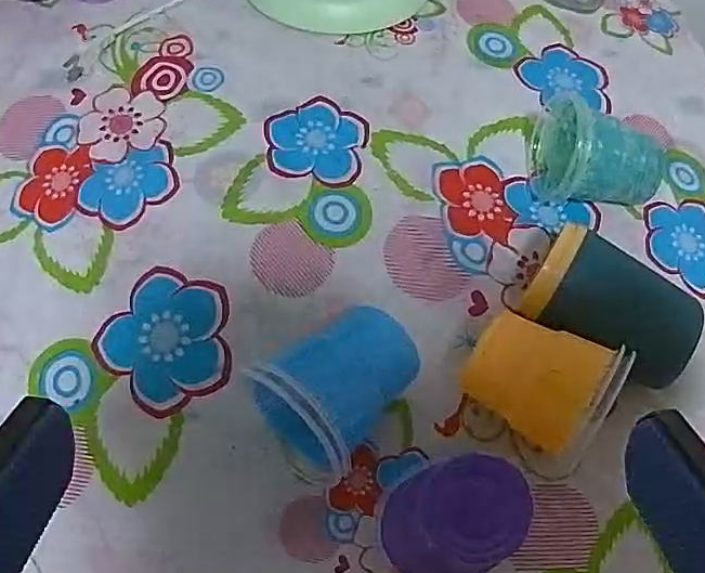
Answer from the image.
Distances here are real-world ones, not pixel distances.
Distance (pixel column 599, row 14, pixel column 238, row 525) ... 55 centimeters
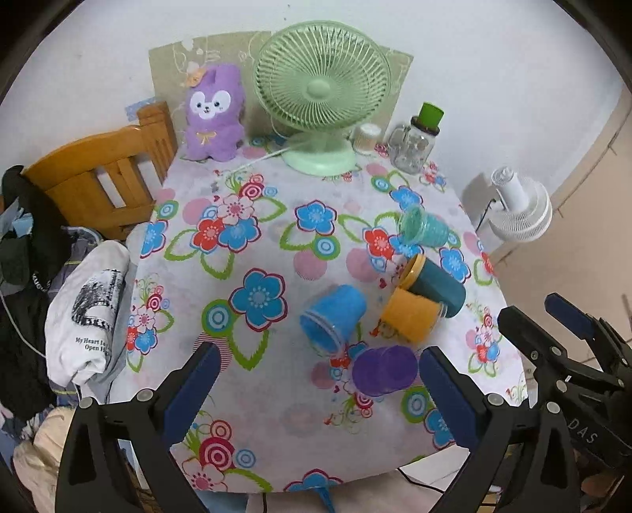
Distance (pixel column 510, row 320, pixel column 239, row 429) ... 32 centimeters
